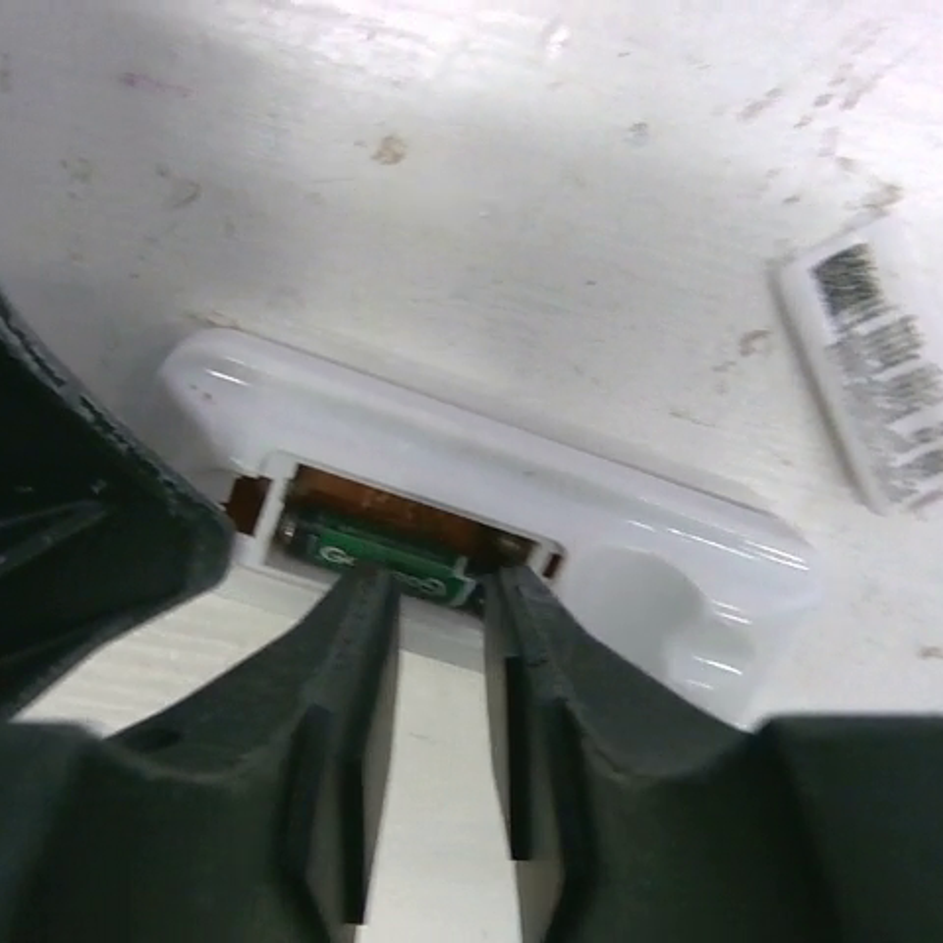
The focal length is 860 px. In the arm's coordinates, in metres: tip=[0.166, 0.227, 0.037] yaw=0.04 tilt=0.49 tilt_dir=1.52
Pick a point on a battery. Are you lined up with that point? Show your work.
Battery: pixel (327, 539)
Going straight down, the gripper lands at: (439, 559)
Error right in the image ≈ -0.020 m
Error up in the image ≈ 0.005 m
Image right, in the arm's axes = (cos(yaw), sin(yaw)) = (cos(0.04), sin(0.04)) = (0.999, 0.040)
Image up, in the arm's axes = (-sin(yaw), cos(yaw)) = (-0.040, 0.999)
Move = error right · image right + error up · image up = -0.020 · (0.999, 0.040) + 0.005 · (-0.040, 0.999) = (-0.020, 0.004) m
Goal = tip + move = (0.166, 0.227) + (-0.020, 0.004) = (0.146, 0.231) m
Distance to move = √((-0.020)² + 0.004²) = 0.02040 m
Lined up (within 0.02 m)? 0.02040 ≥ 0.02, so no
